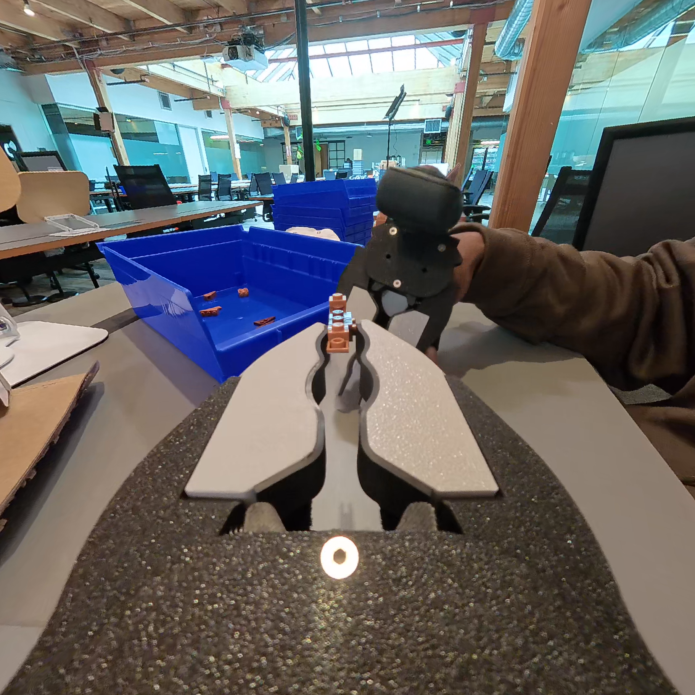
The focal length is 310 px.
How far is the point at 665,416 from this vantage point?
27.4 centimetres

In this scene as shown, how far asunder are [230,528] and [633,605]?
20.0 centimetres

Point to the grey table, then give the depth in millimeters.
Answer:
(143, 382), 303 millimeters

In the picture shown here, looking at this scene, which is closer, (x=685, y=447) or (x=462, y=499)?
(x=462, y=499)

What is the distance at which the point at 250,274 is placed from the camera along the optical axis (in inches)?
21.43

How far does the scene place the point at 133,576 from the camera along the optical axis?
0.164 feet

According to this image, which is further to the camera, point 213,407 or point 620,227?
point 620,227

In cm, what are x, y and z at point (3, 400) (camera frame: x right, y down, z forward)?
(-28.9, 4.5, 25.2)

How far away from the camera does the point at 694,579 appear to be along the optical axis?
0.157m

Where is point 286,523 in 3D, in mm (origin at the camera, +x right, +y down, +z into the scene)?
(-37, 104, 180)

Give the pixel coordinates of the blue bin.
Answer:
(167,299)

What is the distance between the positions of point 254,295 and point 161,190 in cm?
317.4

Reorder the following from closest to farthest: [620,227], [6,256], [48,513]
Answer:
[48,513] → [620,227] → [6,256]

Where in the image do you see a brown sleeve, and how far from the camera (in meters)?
(579, 295), 0.314 meters

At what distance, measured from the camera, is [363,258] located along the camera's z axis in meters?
0.254

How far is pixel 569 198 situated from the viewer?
1449mm

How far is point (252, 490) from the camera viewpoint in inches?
2.48

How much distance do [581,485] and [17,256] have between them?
198.5cm

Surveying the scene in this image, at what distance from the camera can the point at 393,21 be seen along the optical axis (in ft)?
15.043

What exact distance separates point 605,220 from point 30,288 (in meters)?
4.356
